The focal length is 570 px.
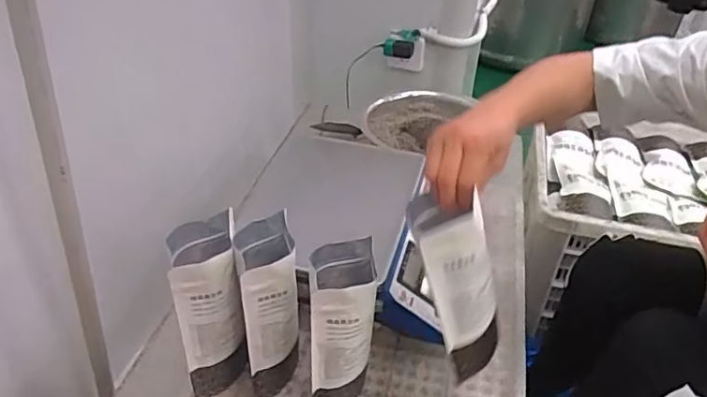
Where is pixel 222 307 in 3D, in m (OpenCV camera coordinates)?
(-0.137, 0.115, 0.605)

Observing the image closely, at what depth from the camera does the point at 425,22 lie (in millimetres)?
1213

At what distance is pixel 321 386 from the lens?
0.623 metres

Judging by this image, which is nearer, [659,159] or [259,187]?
[259,187]

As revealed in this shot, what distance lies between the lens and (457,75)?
138.8 cm

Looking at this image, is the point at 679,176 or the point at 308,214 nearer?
the point at 308,214

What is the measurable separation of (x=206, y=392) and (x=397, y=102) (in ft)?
2.050

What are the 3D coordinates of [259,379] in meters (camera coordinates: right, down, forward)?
(-0.106, 0.204, 0.645)

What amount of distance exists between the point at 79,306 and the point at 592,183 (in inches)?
34.77

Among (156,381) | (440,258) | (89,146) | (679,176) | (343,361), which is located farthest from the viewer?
(89,146)

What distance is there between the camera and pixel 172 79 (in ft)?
3.430

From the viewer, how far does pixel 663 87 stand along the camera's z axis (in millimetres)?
640

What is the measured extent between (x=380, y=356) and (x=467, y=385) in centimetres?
11.6

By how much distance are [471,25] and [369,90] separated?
28.1 cm

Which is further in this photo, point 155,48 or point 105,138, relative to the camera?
point 105,138

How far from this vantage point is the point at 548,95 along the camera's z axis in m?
0.613

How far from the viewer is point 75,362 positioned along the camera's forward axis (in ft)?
2.725

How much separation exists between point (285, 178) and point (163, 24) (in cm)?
30.1

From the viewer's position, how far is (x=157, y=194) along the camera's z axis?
1333 mm

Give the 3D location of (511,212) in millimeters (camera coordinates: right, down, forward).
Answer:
(269, 23, 970)

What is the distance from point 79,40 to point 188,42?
201 mm

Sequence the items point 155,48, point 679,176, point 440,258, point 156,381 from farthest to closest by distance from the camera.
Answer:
point 679,176
point 155,48
point 156,381
point 440,258

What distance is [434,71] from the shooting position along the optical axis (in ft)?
4.493
